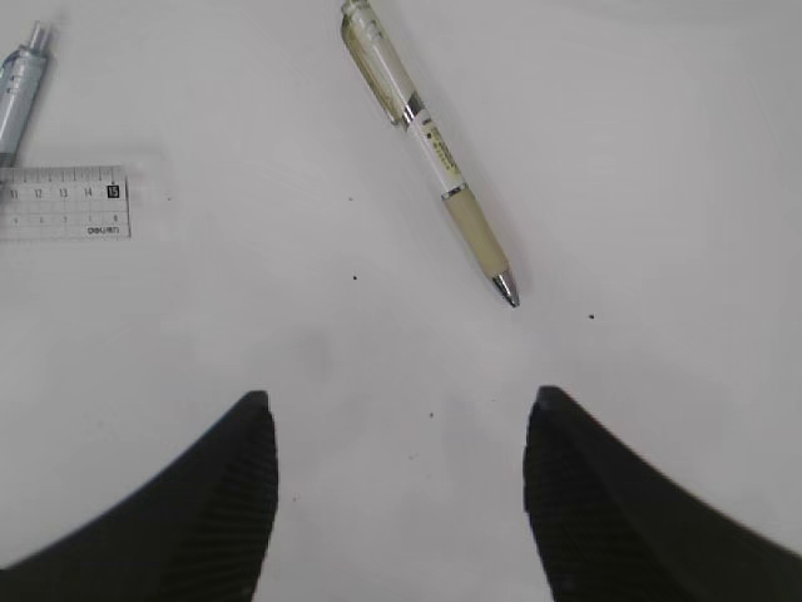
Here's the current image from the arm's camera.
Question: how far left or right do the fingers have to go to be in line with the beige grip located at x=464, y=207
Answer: Right: 29 mm

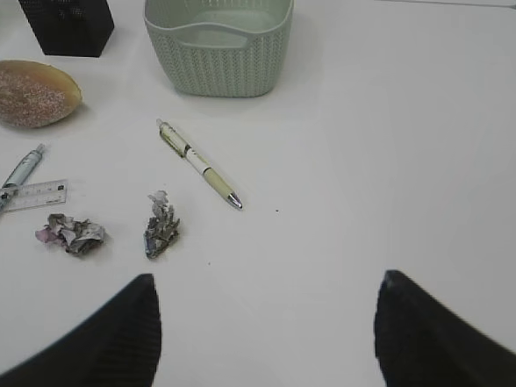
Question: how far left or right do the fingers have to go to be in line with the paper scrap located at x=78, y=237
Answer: Left: 151 mm

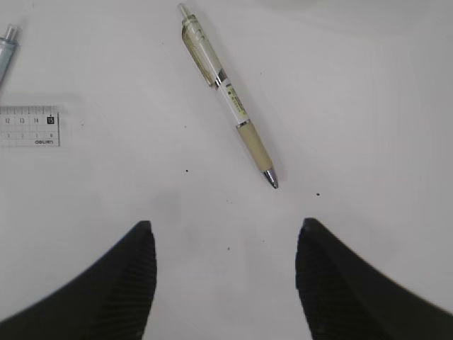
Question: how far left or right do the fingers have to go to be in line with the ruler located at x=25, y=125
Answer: Left: 143 mm

